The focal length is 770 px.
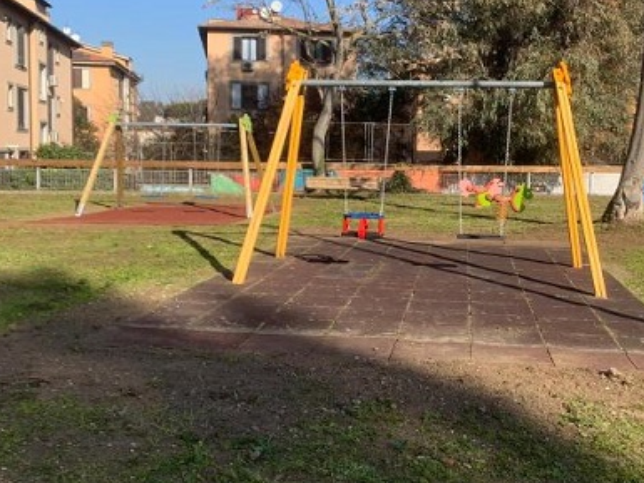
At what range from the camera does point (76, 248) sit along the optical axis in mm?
11167

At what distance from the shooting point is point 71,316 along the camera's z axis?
6682 millimetres

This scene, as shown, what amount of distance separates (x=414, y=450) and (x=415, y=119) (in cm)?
2131

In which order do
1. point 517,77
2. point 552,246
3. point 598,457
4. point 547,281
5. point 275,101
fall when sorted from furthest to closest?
point 275,101 → point 517,77 → point 552,246 → point 547,281 → point 598,457

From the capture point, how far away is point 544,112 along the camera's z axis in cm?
2235

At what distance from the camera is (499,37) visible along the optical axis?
23.1m

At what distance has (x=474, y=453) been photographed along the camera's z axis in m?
3.75

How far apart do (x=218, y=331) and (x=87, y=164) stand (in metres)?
18.9

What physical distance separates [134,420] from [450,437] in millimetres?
1642

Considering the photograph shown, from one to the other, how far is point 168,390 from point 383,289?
374cm

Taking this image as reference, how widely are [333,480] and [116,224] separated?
39.0 feet

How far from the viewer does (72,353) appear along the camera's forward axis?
216 inches

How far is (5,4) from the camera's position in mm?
30258

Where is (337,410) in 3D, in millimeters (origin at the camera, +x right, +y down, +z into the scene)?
(88, 934, 4345)

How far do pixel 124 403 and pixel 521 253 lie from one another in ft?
25.0

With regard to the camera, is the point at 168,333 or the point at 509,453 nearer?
the point at 509,453

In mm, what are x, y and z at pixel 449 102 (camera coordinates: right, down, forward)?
(3841, -4192, 23032)

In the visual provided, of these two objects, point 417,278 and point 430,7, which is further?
point 430,7

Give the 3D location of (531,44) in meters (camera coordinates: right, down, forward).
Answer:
(6.21, -5.86, 22.44)

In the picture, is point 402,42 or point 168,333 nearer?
point 168,333

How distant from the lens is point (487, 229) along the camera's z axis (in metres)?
14.3

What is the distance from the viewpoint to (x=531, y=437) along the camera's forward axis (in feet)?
13.0

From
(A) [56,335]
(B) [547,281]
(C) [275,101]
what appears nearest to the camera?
(A) [56,335]
